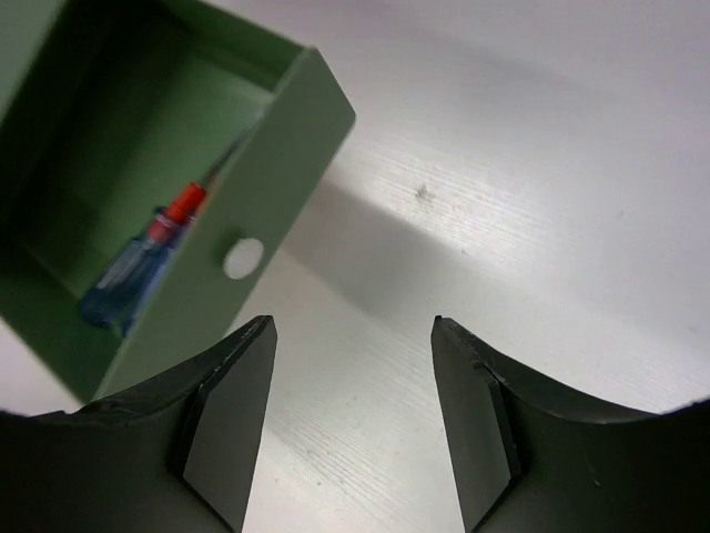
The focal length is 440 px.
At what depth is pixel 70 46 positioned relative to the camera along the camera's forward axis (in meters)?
0.25

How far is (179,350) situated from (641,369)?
283 millimetres

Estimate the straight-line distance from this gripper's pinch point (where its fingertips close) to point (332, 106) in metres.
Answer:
0.12

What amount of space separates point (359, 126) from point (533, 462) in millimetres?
361

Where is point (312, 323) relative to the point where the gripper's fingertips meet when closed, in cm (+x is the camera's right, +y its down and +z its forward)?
(-3.3, 3.0, 22.7)

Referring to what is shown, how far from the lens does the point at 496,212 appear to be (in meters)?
0.33

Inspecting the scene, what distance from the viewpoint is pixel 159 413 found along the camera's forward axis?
0.220 ft

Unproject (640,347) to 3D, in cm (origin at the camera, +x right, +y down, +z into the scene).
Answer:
(19.0, 5.4, 28.3)

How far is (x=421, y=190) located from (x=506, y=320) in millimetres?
123

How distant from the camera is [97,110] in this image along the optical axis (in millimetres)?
286

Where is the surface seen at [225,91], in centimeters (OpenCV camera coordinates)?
(-7.4, -10.3, 25.8)

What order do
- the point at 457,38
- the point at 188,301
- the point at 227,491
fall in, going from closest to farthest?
the point at 227,491 < the point at 188,301 < the point at 457,38

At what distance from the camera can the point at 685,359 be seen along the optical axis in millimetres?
274

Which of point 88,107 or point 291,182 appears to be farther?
point 88,107

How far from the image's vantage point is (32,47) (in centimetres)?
22.1

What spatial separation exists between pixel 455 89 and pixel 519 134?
6.8 centimetres

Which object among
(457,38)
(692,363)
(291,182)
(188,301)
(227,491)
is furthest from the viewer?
(457,38)

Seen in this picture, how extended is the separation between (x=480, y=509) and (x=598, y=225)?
0.891 feet

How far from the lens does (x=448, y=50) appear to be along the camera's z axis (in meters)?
0.37

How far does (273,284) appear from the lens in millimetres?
397

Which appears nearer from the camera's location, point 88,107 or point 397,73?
point 88,107

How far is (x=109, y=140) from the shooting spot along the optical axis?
28.1cm

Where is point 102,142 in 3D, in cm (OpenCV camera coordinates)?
(-16.2, -8.0, 28.3)

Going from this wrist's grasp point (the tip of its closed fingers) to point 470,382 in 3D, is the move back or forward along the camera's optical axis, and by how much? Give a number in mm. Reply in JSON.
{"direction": "back", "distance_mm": 53}

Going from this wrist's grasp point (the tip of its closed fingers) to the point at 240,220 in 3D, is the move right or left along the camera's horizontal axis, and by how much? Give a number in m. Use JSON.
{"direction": "left", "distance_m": 0.051}

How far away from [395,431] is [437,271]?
12.7 centimetres

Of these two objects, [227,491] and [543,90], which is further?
[543,90]
